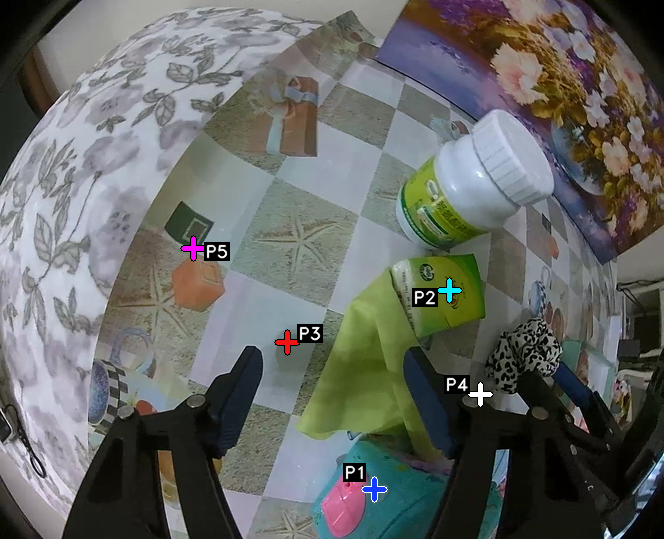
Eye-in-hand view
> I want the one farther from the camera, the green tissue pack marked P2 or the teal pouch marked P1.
the green tissue pack
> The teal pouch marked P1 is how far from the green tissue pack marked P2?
12.1 cm
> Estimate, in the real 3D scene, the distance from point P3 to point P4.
16.4 cm
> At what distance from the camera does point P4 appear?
17.2 cm
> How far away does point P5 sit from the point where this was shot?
12.7 cm
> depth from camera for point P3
14.1 cm
